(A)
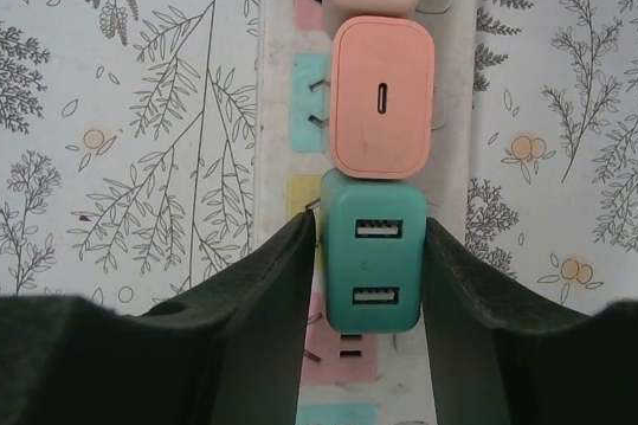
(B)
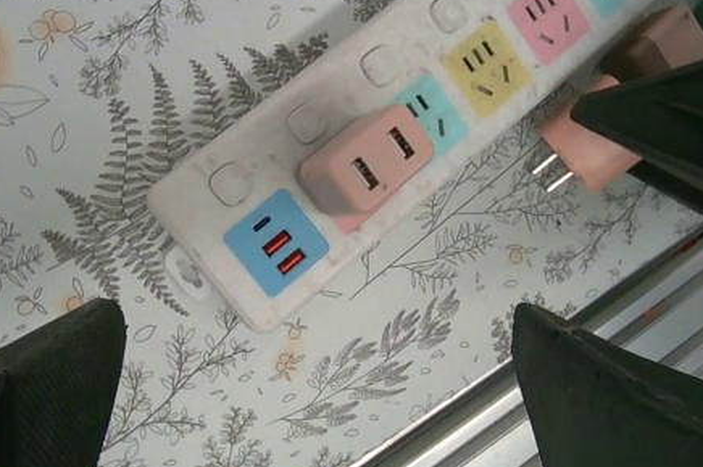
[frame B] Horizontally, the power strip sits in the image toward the right.
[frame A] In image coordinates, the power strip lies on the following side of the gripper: right.
